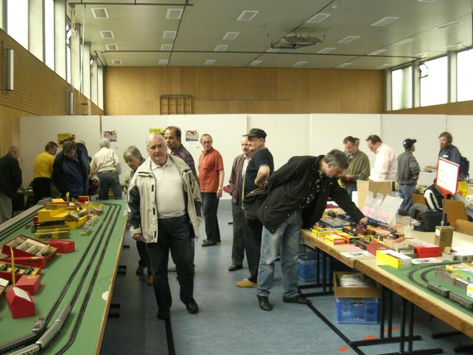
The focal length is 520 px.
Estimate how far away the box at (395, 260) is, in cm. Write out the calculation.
Endpoints: (375, 255), (411, 263)
Physical size ~ 27.6 cm
Size in pixels = sqrt((411 - 375)**2 + (263 - 255)**2) = 37 px
Depth = focal length * physical size / size in pixels = 520 * 27.6 / 37 = 387.9 cm
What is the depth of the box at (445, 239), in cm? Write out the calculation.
Endpoints: (443, 225), (443, 252)
Physical size ~ 21.2 cm
Size in pixels = 252 - 225 = 27 px
Depth = focal length * physical size / size in pixels = 520 * 21.2 / 27 = 408.3 cm
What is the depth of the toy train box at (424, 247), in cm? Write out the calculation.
Endpoints: (408, 245), (440, 254)
Physical size ~ 25.8 cm
Size in pixels = sqrt((440 - 408)**2 + (254 - 245)**2) = 33 px
Depth = focal length * physical size / size in pixels = 520 * 25.8 / 33 = 406.5 cm
